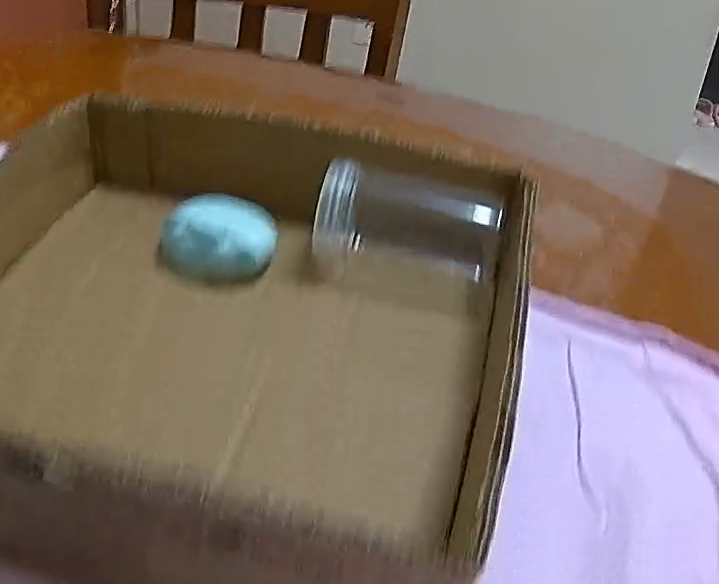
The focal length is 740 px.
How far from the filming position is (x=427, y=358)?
34.0cm

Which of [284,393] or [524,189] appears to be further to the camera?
[524,189]

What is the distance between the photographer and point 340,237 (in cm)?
36.8

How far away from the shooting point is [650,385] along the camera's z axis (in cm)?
36.8

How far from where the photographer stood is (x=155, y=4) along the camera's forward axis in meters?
1.023

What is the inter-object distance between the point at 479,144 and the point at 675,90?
65.81 inches

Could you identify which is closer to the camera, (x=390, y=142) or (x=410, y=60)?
(x=390, y=142)

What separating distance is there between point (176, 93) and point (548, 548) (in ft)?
1.482

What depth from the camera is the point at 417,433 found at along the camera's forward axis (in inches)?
11.88

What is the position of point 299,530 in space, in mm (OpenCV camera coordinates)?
(-15, 61, 185)

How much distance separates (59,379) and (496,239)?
215 millimetres

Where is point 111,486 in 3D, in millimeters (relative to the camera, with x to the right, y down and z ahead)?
(-68, 53, 193)

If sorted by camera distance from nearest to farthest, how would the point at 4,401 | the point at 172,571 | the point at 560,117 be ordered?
the point at 172,571
the point at 4,401
the point at 560,117

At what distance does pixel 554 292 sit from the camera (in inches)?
16.73

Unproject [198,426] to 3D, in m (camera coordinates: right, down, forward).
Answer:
(-0.064, 0.053, 0.290)

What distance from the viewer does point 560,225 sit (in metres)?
0.487

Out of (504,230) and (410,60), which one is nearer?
(504,230)

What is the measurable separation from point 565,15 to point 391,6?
4.285ft

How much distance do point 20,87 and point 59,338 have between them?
1.155 ft

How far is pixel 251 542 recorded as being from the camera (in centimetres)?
19.2

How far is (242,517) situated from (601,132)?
2.125m

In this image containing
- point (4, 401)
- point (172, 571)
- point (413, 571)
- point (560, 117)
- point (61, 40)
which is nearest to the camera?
point (413, 571)

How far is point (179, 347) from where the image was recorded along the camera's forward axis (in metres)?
0.324
